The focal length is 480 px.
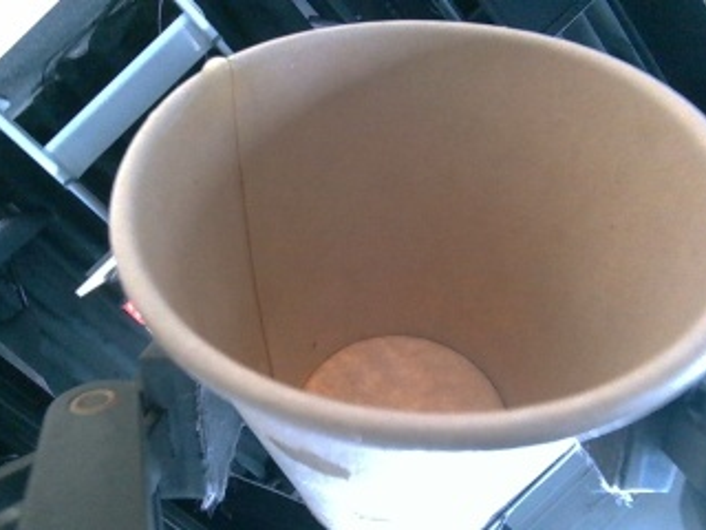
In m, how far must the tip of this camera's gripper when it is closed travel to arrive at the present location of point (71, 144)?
2.044

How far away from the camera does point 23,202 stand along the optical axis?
1.925 meters

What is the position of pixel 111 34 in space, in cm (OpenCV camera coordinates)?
(-98.1, -93.8, 193.5)

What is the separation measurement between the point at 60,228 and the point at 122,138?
1.496 feet

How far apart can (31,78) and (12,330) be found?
3.279 feet

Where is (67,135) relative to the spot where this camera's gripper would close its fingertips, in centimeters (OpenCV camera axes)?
(-107.9, -49.3, 167.2)

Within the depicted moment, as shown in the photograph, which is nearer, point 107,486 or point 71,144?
point 107,486

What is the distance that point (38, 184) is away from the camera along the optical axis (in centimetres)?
192.0

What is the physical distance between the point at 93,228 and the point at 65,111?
0.508 meters

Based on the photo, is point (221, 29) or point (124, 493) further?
point (221, 29)

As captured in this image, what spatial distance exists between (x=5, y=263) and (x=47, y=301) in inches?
8.99

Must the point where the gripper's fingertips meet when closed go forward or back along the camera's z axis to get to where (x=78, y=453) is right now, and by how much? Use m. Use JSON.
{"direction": "back", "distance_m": 0.056}

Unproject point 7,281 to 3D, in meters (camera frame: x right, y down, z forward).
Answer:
(-1.376, 0.066, 1.895)

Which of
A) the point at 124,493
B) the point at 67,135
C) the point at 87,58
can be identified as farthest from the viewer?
the point at 87,58

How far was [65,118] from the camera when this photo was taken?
6.586ft

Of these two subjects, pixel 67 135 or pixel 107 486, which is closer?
pixel 107 486

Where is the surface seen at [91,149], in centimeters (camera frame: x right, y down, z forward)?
(-99.8, -44.3, 182.1)

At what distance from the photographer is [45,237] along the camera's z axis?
1.968 m

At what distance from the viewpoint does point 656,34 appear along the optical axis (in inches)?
63.03

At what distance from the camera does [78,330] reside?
2.092 m

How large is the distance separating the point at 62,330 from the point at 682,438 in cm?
241.7

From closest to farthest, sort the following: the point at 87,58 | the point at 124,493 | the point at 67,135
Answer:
the point at 124,493, the point at 67,135, the point at 87,58

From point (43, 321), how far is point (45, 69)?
1.039 metres

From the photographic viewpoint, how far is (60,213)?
1.959 meters

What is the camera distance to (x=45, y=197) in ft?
6.345

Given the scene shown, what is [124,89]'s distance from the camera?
1787mm
